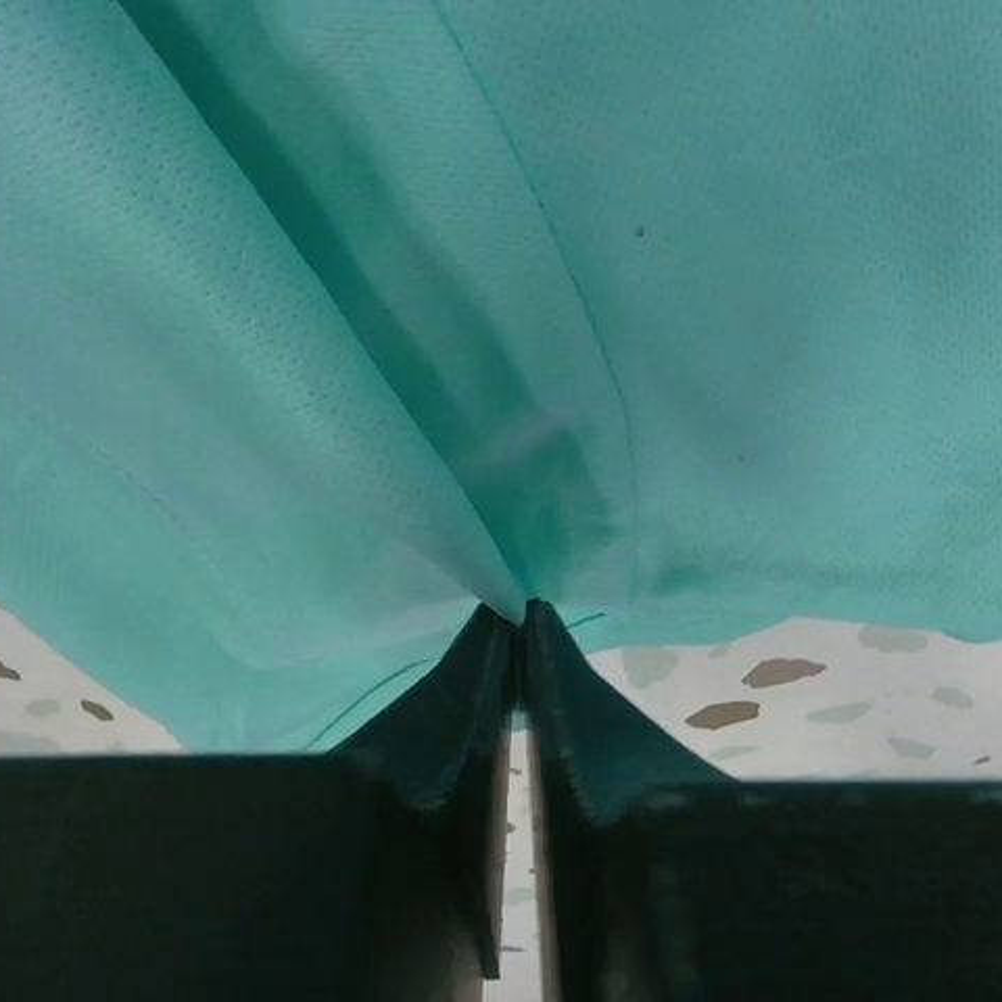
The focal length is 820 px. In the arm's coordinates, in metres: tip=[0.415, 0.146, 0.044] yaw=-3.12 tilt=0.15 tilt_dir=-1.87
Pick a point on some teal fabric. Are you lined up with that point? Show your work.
Teal fabric: at (282, 332)
Spot straight below the gripper: (512, 545)
Gap right in the image: about -0.034 m
Gap up in the image: about 0.051 m
Image right, in the arm's axes = (cos(yaw), sin(yaw)) = (cos(-3.12), sin(-3.12)) = (-1.000, -0.022)
Image up, in the arm's axes = (-sin(yaw), cos(yaw)) = (0.022, -1.000)
Move = gap right * image right + gap up * image up = -0.034 * (-1.000, -0.022) + 0.051 * (0.022, -1.000) = (0.035, -0.050) m
Goal = tip + move = (0.415, 0.146) + (0.035, -0.050) = (0.450, 0.096) m
Length of the move = sqrt(0.035^2 + (-0.050)^2) = 0.061 m
Lined up (within 0.02 m)? 0.061 >= 0.02, so no
